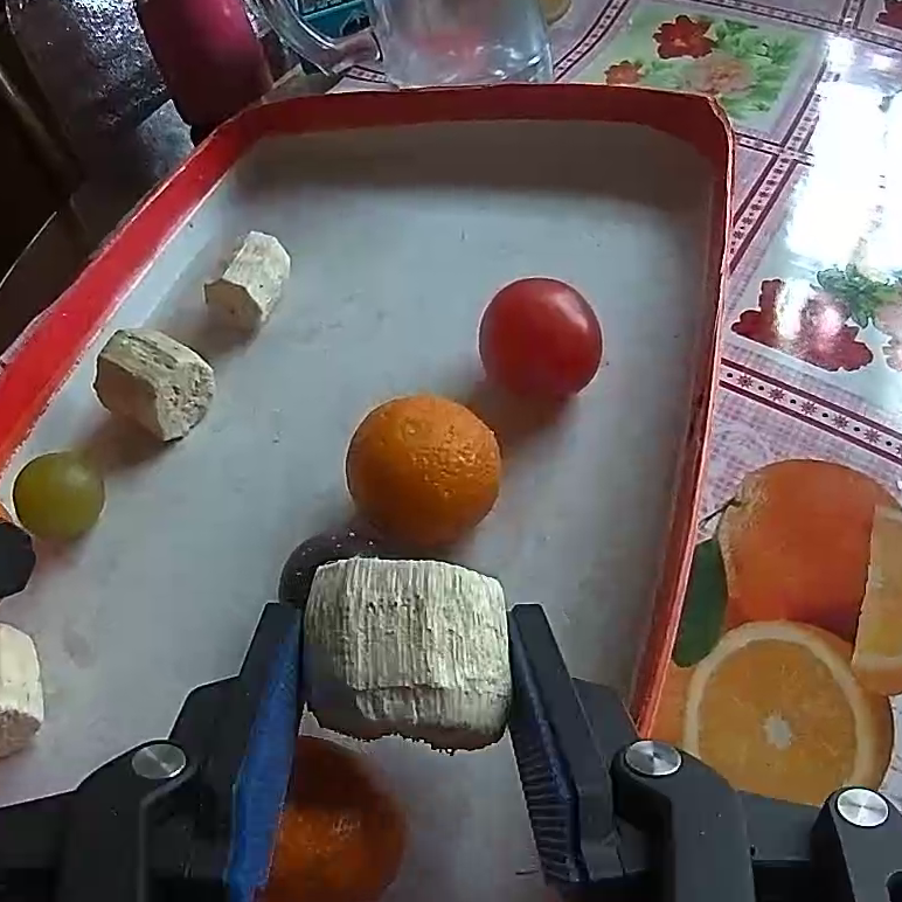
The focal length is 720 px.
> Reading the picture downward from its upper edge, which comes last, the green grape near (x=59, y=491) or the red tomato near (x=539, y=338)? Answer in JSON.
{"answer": "the green grape"}
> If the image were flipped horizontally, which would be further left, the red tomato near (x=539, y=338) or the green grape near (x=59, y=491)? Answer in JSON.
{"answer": "the red tomato"}
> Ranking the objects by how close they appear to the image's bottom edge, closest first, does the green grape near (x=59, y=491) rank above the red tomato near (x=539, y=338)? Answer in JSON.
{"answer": "yes"}
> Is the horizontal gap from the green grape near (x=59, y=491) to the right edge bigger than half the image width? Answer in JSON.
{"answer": "yes"}
